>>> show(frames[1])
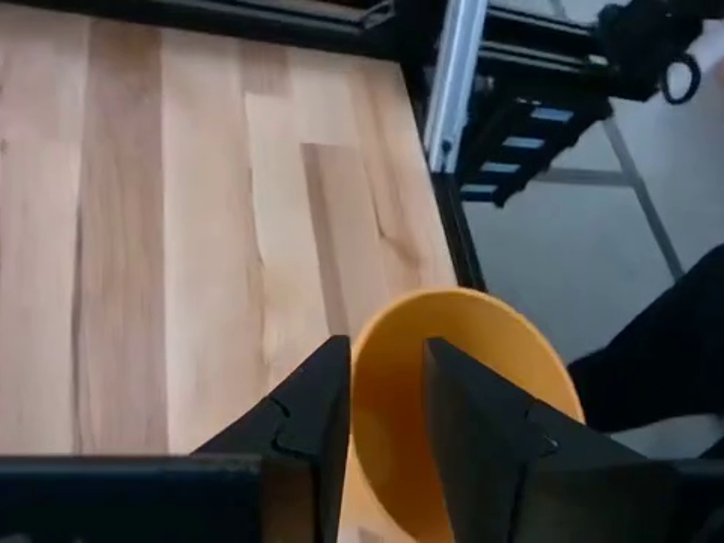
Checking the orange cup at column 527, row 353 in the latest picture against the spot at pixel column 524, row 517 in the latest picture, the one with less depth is the spot at pixel column 524, row 517 in the latest picture.
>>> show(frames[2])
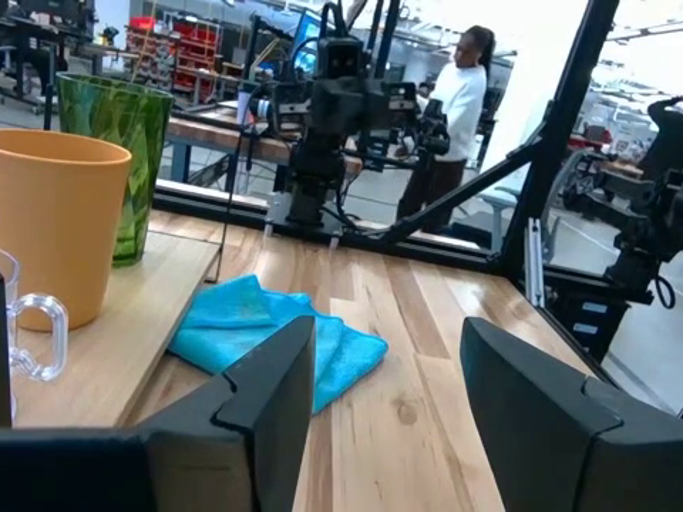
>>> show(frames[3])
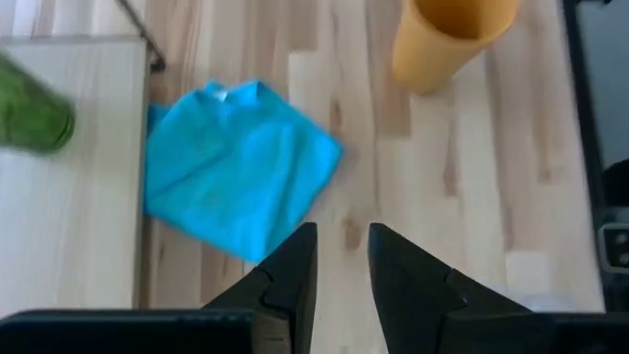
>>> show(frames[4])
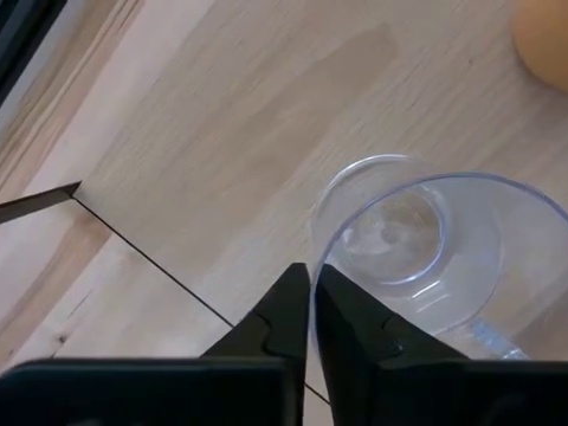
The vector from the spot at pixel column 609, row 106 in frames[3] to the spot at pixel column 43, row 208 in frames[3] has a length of 58.0 cm.
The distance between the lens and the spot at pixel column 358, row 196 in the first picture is 32.9 cm.
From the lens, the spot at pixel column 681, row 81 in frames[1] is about 49.2 cm away.
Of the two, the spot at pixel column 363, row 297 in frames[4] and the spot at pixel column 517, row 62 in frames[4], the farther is the spot at pixel column 517, row 62 in frames[4].
